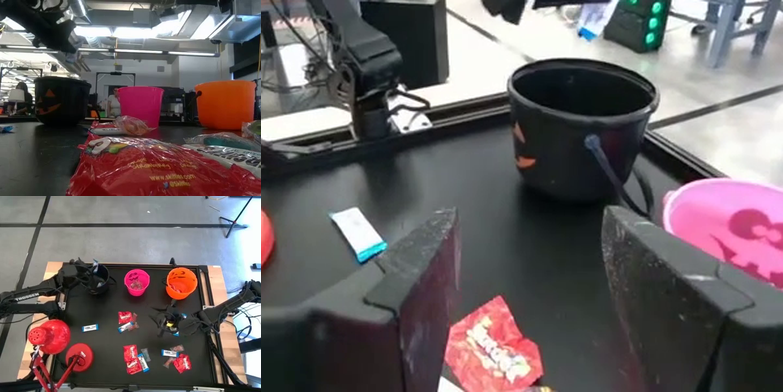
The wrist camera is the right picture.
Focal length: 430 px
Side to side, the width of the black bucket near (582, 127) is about 15.0 cm.
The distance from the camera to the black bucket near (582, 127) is 43.6 cm.
